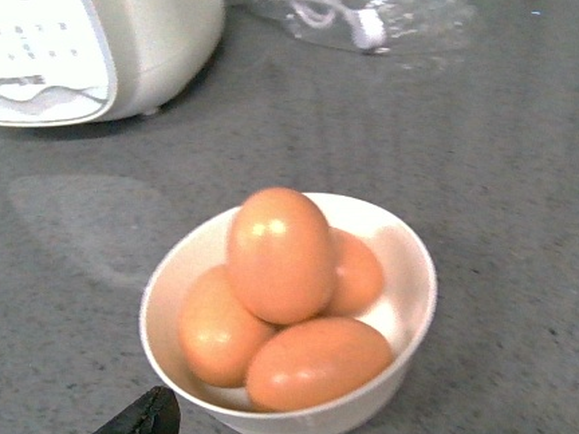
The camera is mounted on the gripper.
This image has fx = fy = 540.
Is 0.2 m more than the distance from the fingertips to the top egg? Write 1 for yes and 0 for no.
1
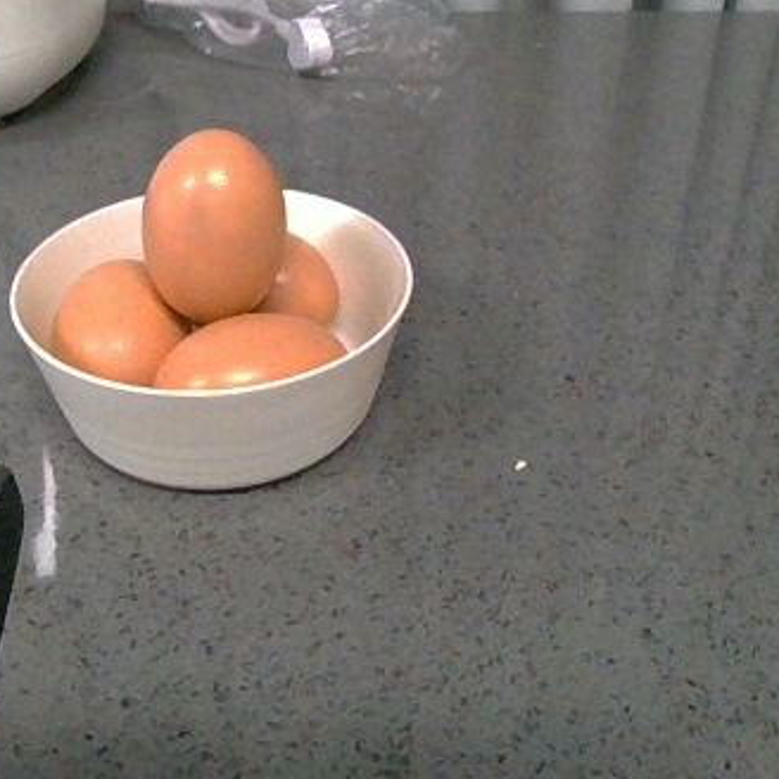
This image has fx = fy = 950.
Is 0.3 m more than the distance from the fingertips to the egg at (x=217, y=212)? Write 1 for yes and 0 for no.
1
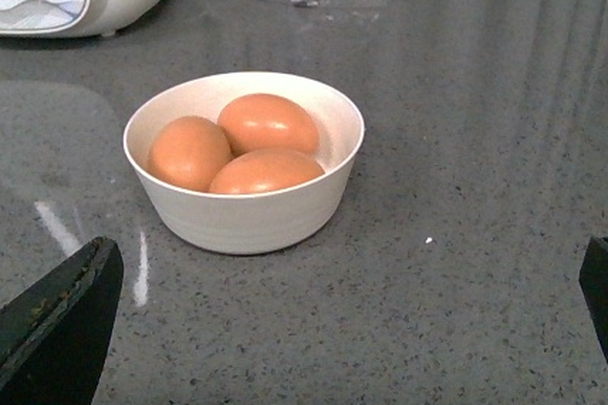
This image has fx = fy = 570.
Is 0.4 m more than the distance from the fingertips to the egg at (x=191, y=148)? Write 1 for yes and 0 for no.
1
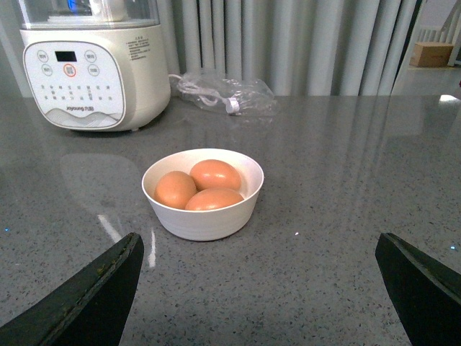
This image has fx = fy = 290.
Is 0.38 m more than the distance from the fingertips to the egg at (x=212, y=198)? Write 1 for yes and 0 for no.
1
